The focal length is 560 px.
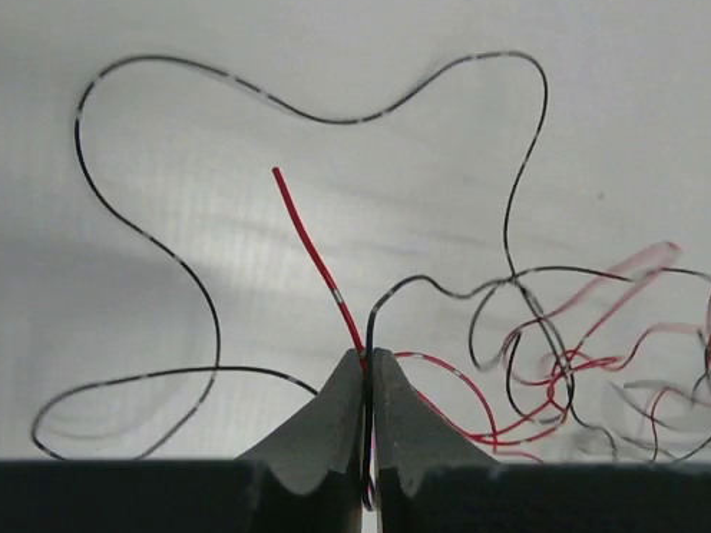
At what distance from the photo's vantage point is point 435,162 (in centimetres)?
25.8

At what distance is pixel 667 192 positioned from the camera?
33.1 centimetres

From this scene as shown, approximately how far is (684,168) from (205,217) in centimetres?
28.7

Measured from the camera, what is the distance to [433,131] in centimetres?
25.5

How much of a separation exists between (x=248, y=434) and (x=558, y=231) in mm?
189

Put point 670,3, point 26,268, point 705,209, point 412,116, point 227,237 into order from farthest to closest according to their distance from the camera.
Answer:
1. point 705,209
2. point 670,3
3. point 412,116
4. point 227,237
5. point 26,268

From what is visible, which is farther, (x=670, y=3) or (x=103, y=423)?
(x=670, y=3)

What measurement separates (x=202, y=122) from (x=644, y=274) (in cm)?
26.8

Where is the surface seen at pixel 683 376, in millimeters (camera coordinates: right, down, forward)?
(219, 73, 364)

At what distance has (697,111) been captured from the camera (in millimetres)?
333

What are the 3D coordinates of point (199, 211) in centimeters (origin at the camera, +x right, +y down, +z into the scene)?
(-6.1, -2.1, 21.4)

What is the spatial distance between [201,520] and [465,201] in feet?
0.82

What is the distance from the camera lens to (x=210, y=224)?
0.711 ft

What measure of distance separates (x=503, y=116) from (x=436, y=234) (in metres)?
0.07

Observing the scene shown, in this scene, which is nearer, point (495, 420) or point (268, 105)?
point (268, 105)

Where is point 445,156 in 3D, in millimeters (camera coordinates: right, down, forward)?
(40, -51, 260)

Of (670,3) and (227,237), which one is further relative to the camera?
(670,3)

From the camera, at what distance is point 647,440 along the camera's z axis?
357mm

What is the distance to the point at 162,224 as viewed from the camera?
0.21 meters

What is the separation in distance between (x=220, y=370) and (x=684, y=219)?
11.56 inches

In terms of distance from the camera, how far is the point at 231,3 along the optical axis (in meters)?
0.21

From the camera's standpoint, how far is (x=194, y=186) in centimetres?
21.3

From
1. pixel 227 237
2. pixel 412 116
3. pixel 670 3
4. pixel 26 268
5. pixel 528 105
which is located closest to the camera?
pixel 26 268
